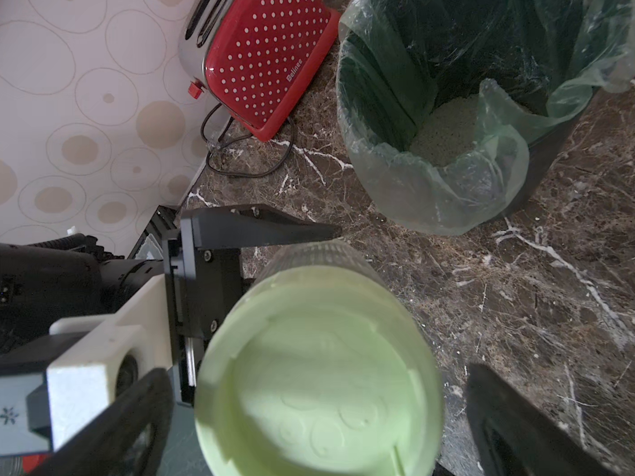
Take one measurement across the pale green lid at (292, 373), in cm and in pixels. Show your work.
True size ≈ 7.2 cm
Edges: (199, 373), (438, 373)
Apparent size = 438 − 199 = 239 px
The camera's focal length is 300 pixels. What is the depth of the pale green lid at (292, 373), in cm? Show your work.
Depth = focal length × true size / apparent size = 300 × 7.2 / 239 = 9.0 cm
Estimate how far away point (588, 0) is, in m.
0.219
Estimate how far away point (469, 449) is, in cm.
37.1
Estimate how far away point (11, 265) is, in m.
0.162
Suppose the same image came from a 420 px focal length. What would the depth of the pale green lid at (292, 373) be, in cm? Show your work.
Depth = focal length × true size / apparent size = 420 × 7.2 / 239 = 12.7 cm
